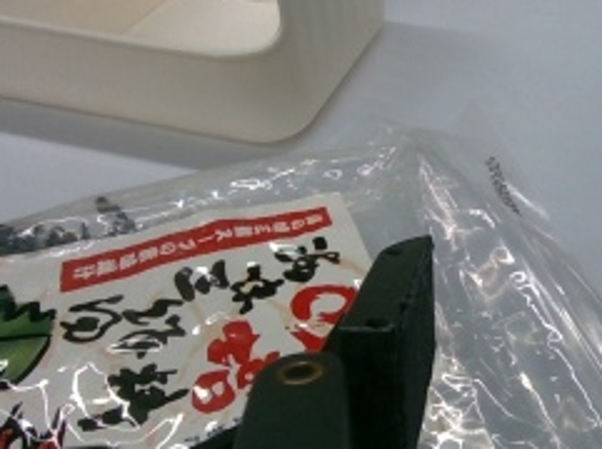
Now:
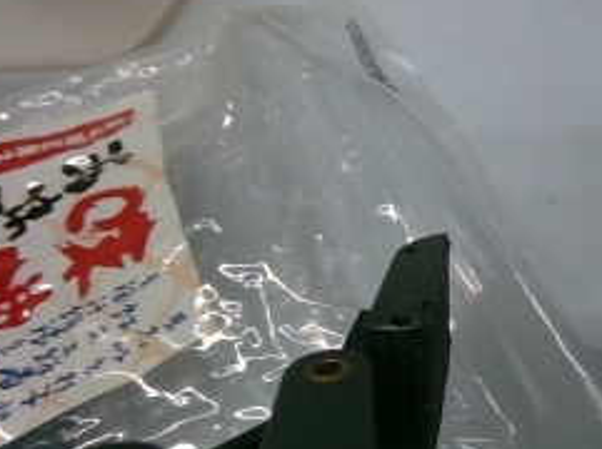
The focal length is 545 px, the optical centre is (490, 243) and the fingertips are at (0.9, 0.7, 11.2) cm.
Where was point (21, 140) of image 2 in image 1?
[236, 220]
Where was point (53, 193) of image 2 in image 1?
[274, 277]
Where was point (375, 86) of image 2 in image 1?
[509, 214]
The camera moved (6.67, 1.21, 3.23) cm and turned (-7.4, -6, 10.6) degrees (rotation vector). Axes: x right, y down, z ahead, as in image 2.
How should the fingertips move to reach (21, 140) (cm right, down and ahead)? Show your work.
Same point in image 1: (236, 220)
Lens distortion: small
With the camera's turn undone = (236, 220) rotated by (7.4, 6, -10.6) degrees = (294, 192)
Parallax in x = 294 − 21 = 273 px
Pixels from centre = 294 − 490 = -196 px
Depth = (focal length × move right − pixels from centre × move ahead) ÷ parallax = (545 × 6.67 − (-196) × 3.23) ÷ 273 = (3635.15 − (-633.08)) ÷ 273 = 4268.23 ÷ 273 = 15.6 cm
Right of the camera ≈ -13.6 cm
Down from the camera ≈ -3.0 cm
From the fingertips = (right, down, depth) − fingertips = (-13.6, -3.0, 15.6) − (0.9, 0.7, 11.2) = (-14.5, -3.7, 4.4) cm
Is that point where the fingertips would close? no
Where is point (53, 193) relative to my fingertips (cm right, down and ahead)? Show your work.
Same point in image 1: (274, 277)
Lens distortion: small
With the camera's turn undone = (274, 277) rotated by (7.4, 6, -10.6) degrees = (341, 239)
Parallax in x = 341 − 53 = 288 px
Pixels from centre = 341 − 490 = -149 px
Depth = (focal length × move right − pixels from centre × move ahead) ÷ parallax = (545 × 6.67 − (-149) × 3.23) ÷ 288 = (3635.15 − (-481.27)) ÷ 288 = 4116.42 ÷ 288 = 14.3 cm
Right of the camera = (x − centre x) × depth ÷ focal length = (53 − 490) × 14.3 ÷ 545 = -11.5 cm
Down from the camera = (y − centre y) × depth ÷ focal length = (193 − 243) × 14.3 ÷ 545 = -1.3 cm
From the fingertips = (right, down, depth) − fingertips = (-11.5, -1.3, 14.3) − (0.9, 0.7, 11.2) = (-12.4, -2.0, 3.1) cm
Is that point where the fingertips would close? no
